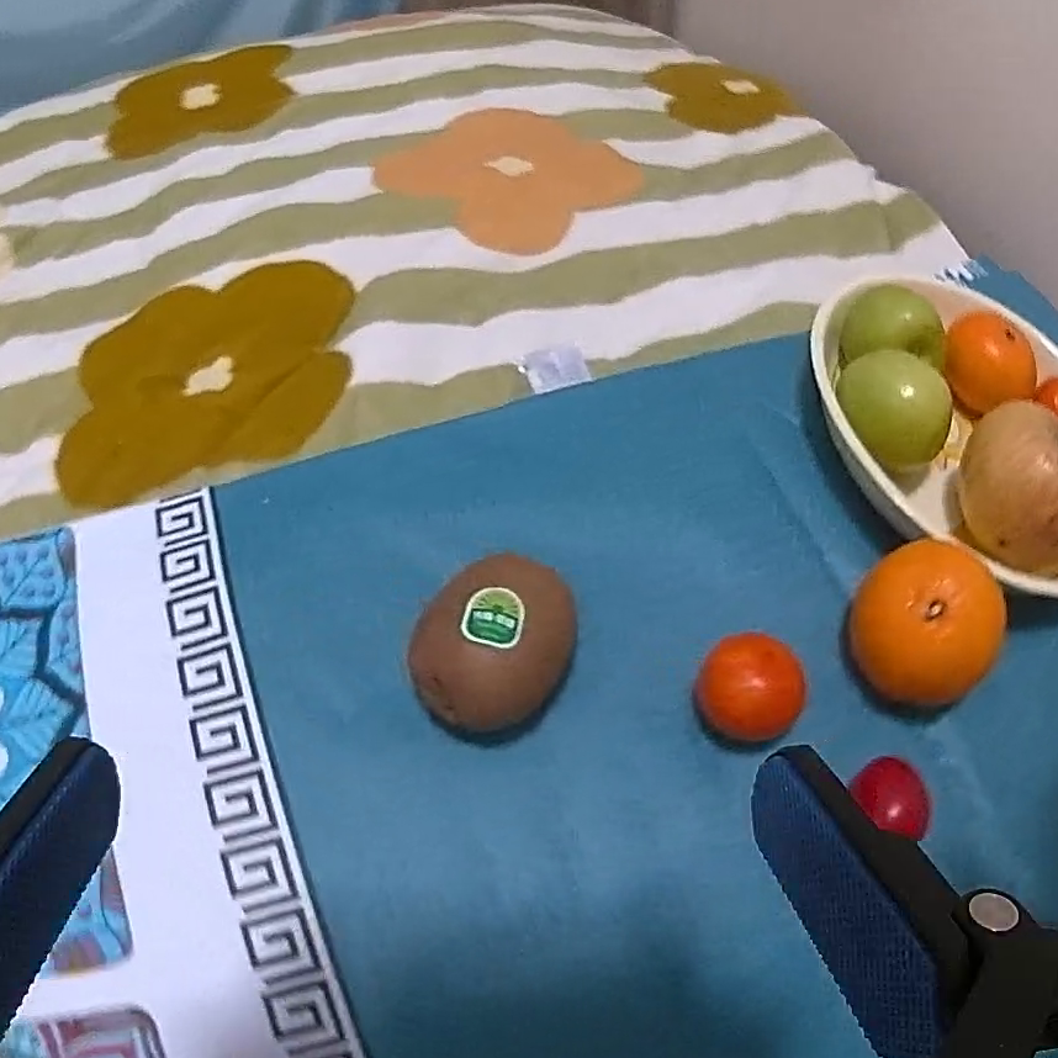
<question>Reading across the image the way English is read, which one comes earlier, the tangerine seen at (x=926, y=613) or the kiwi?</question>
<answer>the kiwi</answer>
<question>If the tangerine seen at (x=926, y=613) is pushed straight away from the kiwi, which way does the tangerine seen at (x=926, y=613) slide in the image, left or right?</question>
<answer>right</answer>
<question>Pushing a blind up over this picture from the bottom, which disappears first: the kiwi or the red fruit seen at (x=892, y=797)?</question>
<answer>the red fruit</answer>
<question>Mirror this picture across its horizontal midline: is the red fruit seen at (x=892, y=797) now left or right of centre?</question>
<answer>right</answer>
